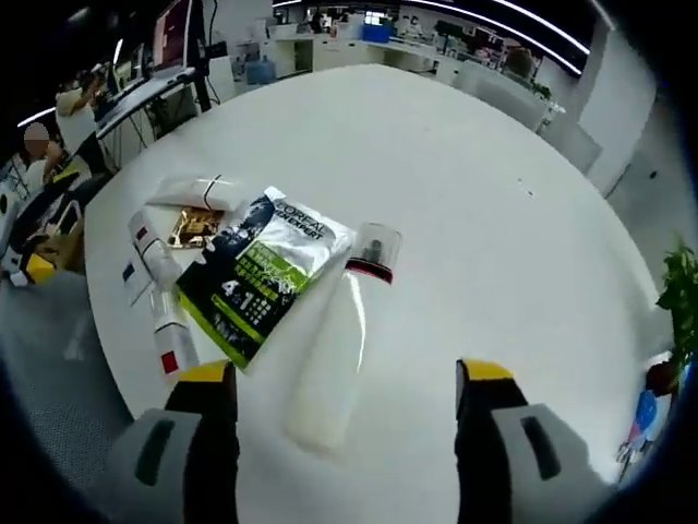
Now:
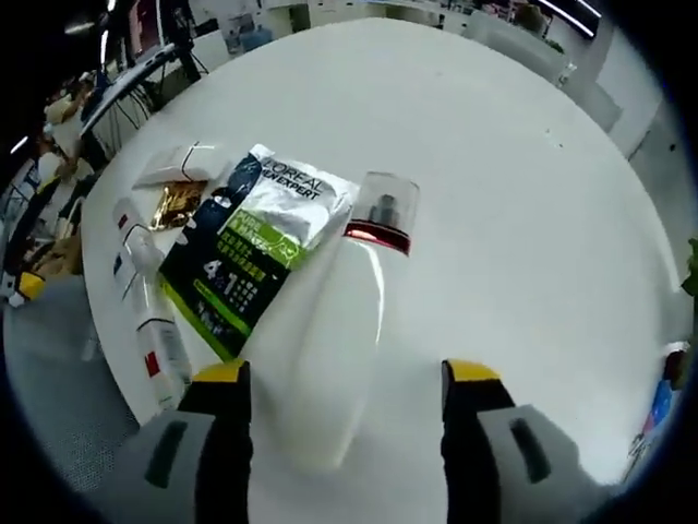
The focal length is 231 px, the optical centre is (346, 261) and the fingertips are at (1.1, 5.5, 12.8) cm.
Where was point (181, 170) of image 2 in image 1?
[203, 200]
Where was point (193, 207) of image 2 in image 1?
[211, 233]
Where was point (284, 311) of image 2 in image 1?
[292, 326]
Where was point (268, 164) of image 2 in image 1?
[280, 205]
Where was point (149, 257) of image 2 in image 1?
[169, 269]
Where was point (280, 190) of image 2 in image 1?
[291, 229]
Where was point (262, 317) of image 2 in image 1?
[274, 329]
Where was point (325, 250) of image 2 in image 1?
[327, 280]
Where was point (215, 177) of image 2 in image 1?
[232, 209]
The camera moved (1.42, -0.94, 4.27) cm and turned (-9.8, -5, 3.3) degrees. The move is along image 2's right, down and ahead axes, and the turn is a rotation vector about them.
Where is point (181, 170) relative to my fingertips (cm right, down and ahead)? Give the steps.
Match in image 1: (203, 200)
Lens distortion: too large to triangulate
Depth ≈ 16.5 cm
Right of the camera ≈ -15.7 cm
Down from the camera ≈ -8.6 cm
Offset = (right, down, depth) − fingertips = (-15.7, -8.6, 16.5) − (1.1, 5.5, 12.8) = (-16.8, -14.1, 3.7) cm
Between the fingers? no
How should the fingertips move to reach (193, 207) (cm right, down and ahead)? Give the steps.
Match in image 1: (211, 233)
Lens distortion: too large to triangulate
Depth ≈ 17.4 cm
Right of the camera ≈ -14.1 cm
Down from the camera ≈ -4.9 cm
Offset = (right, down, depth) − fingertips = (-14.1, -4.9, 17.4) − (1.1, 5.5, 12.8) = (-15.2, -10.4, 4.6) cm
Between the fingers? no
